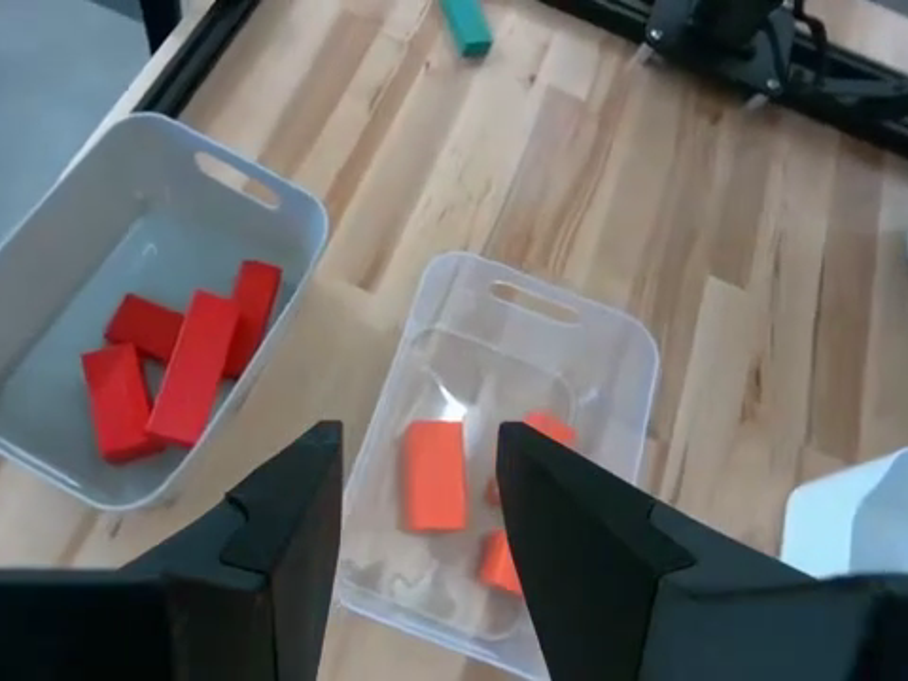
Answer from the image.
Q1. Suppose the crimson block near [260, 277] is slid to the right in the camera's view while the gripper stays still. Relative to the gripper, is the crimson block near [260, 277] moving toward it or away from it?
[A] away from it
[B] toward it
A1. B

Q2. To move the crimson block near [260, 277] toward the middle of the image, do I slide it left or right?
[A] left
[B] right
A2. B

Q3. Which of the orange-red block near [178, 417] or the crimson block near [260, 277] survives longer if the picture is cropped downward from its top?
[A] the crimson block
[B] the orange-red block
A3. B

